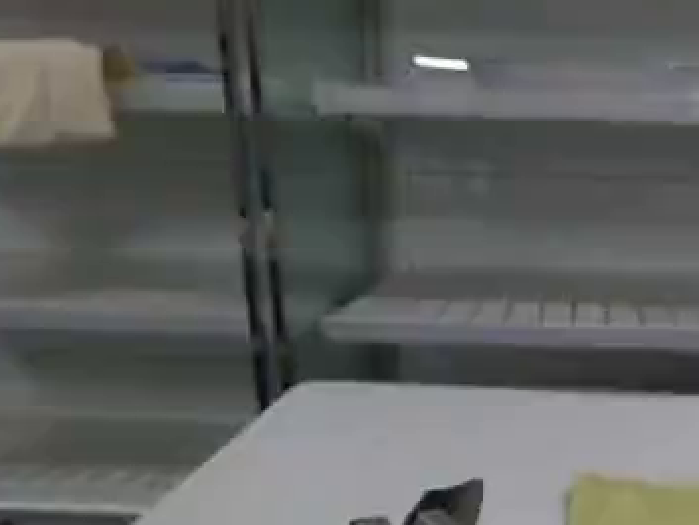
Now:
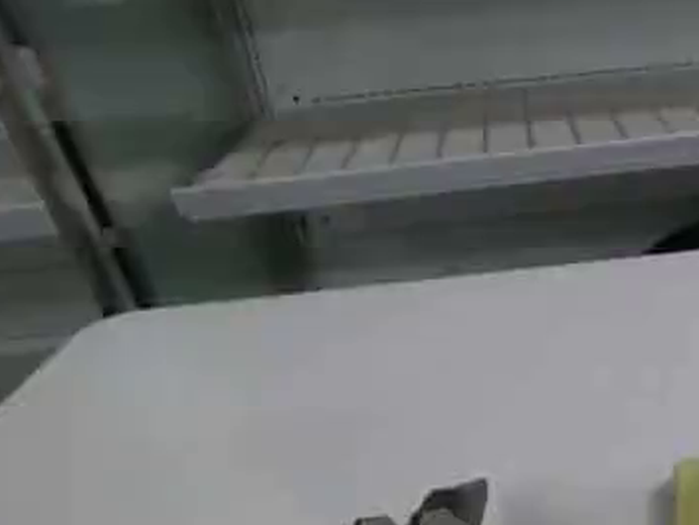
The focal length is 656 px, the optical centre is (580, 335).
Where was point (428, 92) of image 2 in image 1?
[508, 272]
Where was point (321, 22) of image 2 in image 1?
[441, 217]
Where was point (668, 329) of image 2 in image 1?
[607, 428]
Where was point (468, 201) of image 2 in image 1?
[523, 355]
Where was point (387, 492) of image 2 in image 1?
[448, 470]
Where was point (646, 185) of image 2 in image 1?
[665, 362]
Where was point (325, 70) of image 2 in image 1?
[437, 248]
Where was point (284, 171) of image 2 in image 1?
[397, 315]
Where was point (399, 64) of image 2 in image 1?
[490, 250]
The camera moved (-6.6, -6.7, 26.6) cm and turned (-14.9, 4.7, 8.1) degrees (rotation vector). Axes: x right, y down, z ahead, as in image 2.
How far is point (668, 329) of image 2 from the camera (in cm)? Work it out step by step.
Same point in image 1: (607, 428)
Lens distortion: small
Corrected for the turn = (607, 428) rotated by (14.9, -4.7, -8.1) degrees = (554, 256)
Shift in x = 554 − 668 = -114 px
Pixels from centre = 554 − 580 = -26 px
Depth = (focal length × move right − pixels from centre × move ahead) ÷ shift = (656 × (-6.6) − (-26) × 26.6) ÷ (-114) = (-4329.6 − (-691.6)) ÷ (-114) = -3638 ÷ (-114) = 31.9 cm
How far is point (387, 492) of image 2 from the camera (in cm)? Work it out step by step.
Same point in image 1: (448, 470)
Lens distortion: small
Corrected for the turn = (448, 470) rotated by (14.9, -4.7, -8.1) degrees = (403, 320)
Shift in y = 320 − 492 = -172 px
Pixels from centre = 320 − 335 = -15 px
Depth = (focal length × move down − pixels from centre × move ahead) ÷ shift = (656 × (-6.7) − (-15) × 26.6) ÷ (-172) = (-4395.2 − (-399)) ÷ (-172) = -3996.2 ÷ (-172) = 23.2 cm
